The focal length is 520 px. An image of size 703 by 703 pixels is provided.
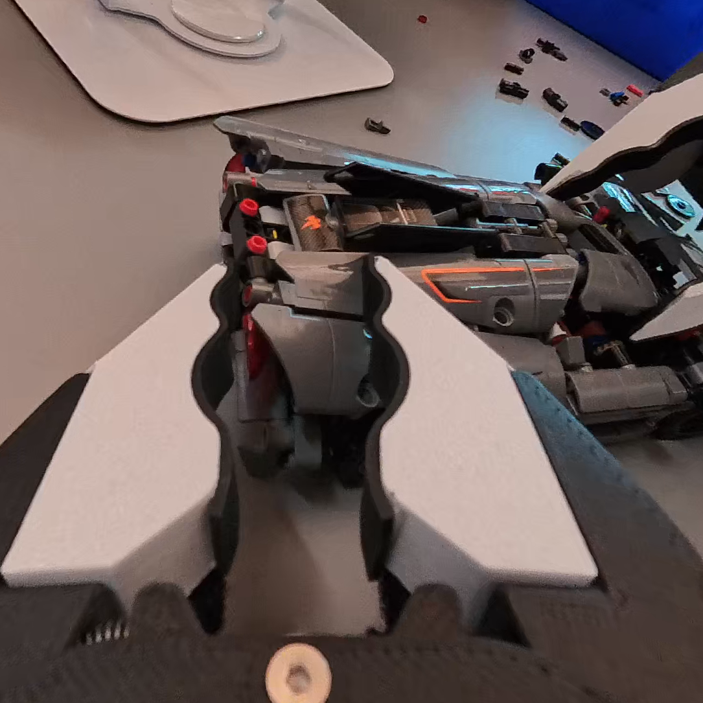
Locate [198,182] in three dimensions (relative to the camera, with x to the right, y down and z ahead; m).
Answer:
(-0.078, -0.084, 0.245)

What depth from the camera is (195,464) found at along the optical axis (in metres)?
0.07

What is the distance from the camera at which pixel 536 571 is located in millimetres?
67

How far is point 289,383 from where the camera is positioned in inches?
5.17

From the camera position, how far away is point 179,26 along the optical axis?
11.77 inches

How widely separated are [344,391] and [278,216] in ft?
0.20

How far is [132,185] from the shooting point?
0.23 m

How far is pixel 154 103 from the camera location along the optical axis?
0.853 feet

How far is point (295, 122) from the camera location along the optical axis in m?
0.30

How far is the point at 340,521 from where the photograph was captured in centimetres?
18.2

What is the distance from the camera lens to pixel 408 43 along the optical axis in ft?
1.39

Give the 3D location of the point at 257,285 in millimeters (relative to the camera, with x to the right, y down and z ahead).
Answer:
(-27, -19, 138)

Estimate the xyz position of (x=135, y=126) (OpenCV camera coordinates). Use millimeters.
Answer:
(-113, -116, 249)
